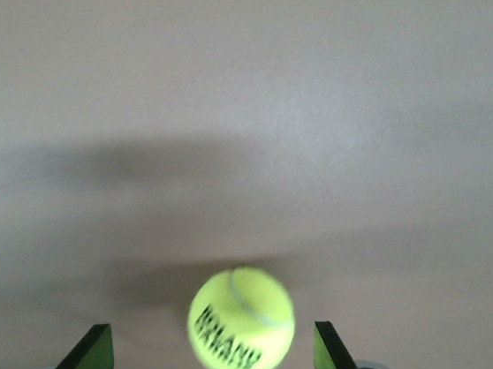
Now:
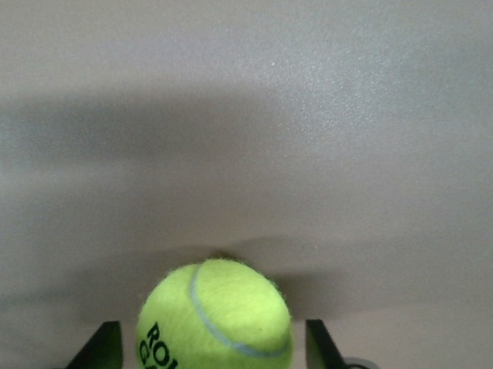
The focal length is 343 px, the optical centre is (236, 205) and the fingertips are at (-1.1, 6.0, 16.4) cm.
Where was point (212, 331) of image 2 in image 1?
[246, 308]
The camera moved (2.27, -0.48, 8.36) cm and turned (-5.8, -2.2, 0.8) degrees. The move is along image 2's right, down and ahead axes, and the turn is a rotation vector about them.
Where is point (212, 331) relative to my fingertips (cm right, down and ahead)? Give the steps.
Match in image 1: (246, 308)
Lens distortion: small
Corrected for the turn = (246, 308) rotated by (5.8, 2.2, -0.8) degrees = (260, 271)
Shift in y = 271 - 331 = -60 px
Pixels from centre = 271 - 205 = 66 px
Depth = (focal length · move down - pixels from centre · move ahead) / shift = (343 · (-0.48) - 66 · 8.36) / (-60) = (-164.64 - 551.76) / (-60) = -716.4 / (-60) = 11.9 cm
Right of the camera = (x - centre x) · depth / focal length = (212 - 236) · 11.9 / 343 = -0.8 cm
Down from the camera = (y - centre y) · depth / focal length = (331 - 205) · 11.9 / 343 = 4.4 cm
From the fingertips = (right, down, depth) - fingertips = (-0.8, 4.4, 11.9) - (-1.1, 6.0, 16.4) = (0.3, -1.6, -4.5) cm
Between the fingers? no
